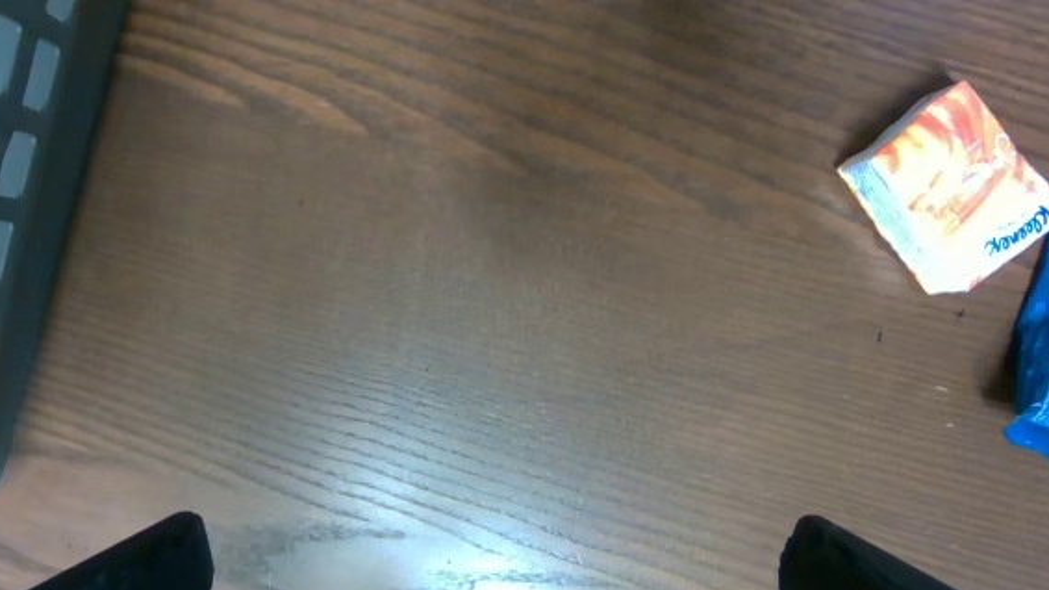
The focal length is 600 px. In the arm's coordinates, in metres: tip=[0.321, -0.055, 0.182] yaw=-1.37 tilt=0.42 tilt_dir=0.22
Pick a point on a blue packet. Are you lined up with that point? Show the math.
Blue packet: pixel (1046, 429)
Spot straight below the gripper: (493, 390)
Offset right in the image ≈ 0.256 m
Offset up in the image ≈ -0.013 m
Image right, in the arm's axes = (cos(yaw), sin(yaw)) = (cos(-1.37), sin(-1.37)) = (0.199, -0.980)
Image up, in the arm's axes = (-sin(yaw), cos(yaw)) = (0.980, 0.199)
Move = offset right × image right + offset up × image up = 0.256 × (0.199, -0.980) + (-0.013) × (0.980, 0.199) = (0.038, -0.253) m
Target = tip + move = (0.321, -0.055) + (0.038, -0.253) = (0.359, -0.308) m
Distance to move = √(0.038² + (-0.253)²) = 0.256 m
Lined up (within 0.02 m)? 0.256 ≥ 0.02, so no
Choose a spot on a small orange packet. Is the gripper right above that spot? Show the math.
Small orange packet: pixel (955, 195)
Spot straight below the gripper: (493, 390)
Offset right in the image ≈ 0.194 m
Offset up in the image ≈ 0.089 m
Image right, in the arm's axes = (cos(yaw), sin(yaw)) = (cos(-1.37), sin(-1.37)) = (0.199, -0.980)
Image up, in the arm's axes = (-sin(yaw), cos(yaw)) = (0.980, 0.199)
Move = offset right × image right + offset up × image up = 0.194 × (0.199, -0.980) + 0.089 × (0.980, 0.199) = (0.126, -0.172) m
Target = tip + move = (0.321, -0.055) + (0.126, -0.172) = (0.447, -0.227) m
Distance to move = √(0.126² + (-0.172)²) = 0.213 m
Lined up (within 0.02 m)? 0.213 ≥ 0.02, so no
